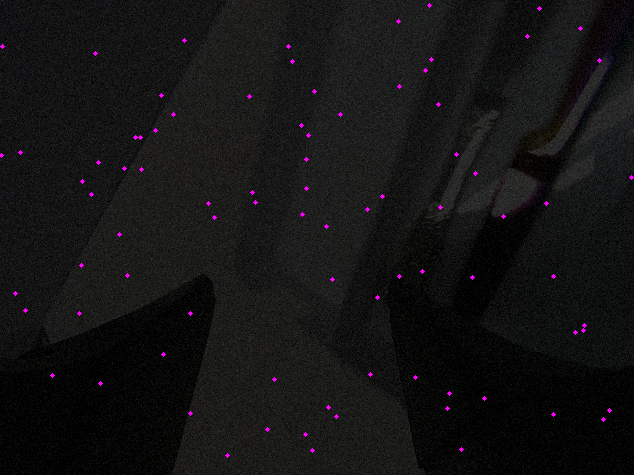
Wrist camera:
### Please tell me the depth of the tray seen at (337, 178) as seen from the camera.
The camera is 0.228 m from the tray seen at (337, 178).

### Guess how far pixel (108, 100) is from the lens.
It's about 0.290 m away.

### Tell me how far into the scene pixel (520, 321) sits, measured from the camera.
Close to 0.173 m.

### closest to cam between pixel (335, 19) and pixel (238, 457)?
Pixel (335, 19) is nearer the lens.

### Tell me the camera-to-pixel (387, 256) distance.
The depth is 0.212 m.

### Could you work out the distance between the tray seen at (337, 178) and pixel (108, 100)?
Best guess: 0.194 m.

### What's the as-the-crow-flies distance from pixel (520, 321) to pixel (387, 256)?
Just about 0.071 m.

